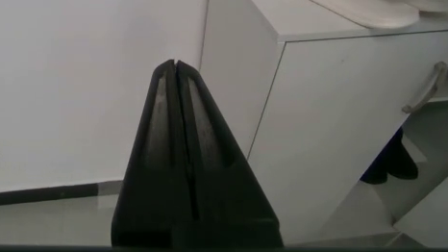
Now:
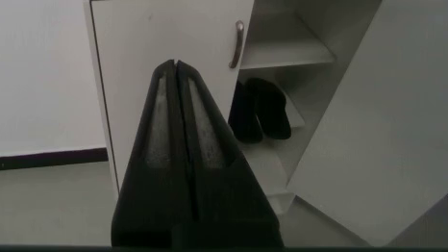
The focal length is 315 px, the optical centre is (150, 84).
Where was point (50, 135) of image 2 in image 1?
[119, 162]
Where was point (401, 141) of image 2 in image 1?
out of view
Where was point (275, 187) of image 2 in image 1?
[377, 221]
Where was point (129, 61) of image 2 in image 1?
[299, 108]
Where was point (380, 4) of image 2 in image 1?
out of view
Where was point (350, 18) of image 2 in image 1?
out of view
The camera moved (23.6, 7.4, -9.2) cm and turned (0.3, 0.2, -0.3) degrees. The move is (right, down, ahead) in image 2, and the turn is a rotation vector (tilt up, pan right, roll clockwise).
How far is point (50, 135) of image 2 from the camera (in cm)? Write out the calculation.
In image 1: (119, 162)
Lens distortion: small
Without the rotation = (119, 162) rotated by (-0.3, -0.2, 0.3) degrees = (117, 164)
Shift in x = 117 - 50 = 67 px
Pixels from centre = 117 - 150 = -33 px
Depth = (focal length × move right - pixels from centre × move ahead) / shift = (315 × 23.6 - (-33) × (-9.2)) / 67 = (7434 - 303.6) / 67 = 7130.4 / 67 = 106.4 cm
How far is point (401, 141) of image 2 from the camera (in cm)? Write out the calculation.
In image 1: out of view, so can't triangulate
Estimated depth ≈ 62.6 cm
